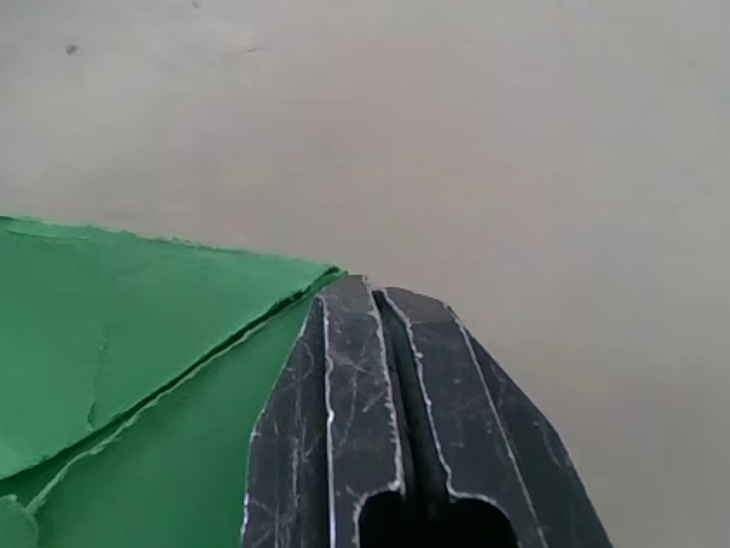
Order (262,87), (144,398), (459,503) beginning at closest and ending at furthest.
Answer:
(459,503) → (144,398) → (262,87)

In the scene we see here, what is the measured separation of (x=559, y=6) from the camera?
0.491 feet

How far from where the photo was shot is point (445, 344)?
7.4cm

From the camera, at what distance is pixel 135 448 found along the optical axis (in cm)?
9.4

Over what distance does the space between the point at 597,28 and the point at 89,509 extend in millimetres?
135

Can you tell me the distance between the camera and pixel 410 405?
0.07 meters

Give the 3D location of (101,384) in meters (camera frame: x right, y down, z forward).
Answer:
(-0.038, 0.016, 0.097)

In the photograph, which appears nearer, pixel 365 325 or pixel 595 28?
pixel 365 325

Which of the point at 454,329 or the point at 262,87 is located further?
the point at 262,87

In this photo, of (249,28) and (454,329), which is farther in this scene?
(249,28)

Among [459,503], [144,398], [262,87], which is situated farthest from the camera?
[262,87]

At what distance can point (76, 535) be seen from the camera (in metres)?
0.09

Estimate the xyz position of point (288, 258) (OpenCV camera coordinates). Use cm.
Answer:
(-1.3, -0.3, 11.2)

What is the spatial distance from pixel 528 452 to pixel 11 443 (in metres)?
0.07

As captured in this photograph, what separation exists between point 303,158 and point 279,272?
2.7cm

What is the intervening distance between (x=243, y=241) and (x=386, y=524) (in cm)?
6.6

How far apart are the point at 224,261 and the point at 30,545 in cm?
4.7

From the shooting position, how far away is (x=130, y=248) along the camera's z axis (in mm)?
108

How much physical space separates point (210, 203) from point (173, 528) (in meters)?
0.05

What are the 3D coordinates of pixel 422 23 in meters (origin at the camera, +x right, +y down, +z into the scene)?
(0.013, -0.054, 0.144)

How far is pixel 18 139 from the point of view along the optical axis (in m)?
0.12

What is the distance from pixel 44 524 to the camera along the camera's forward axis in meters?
0.09

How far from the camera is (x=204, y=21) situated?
5.45 inches
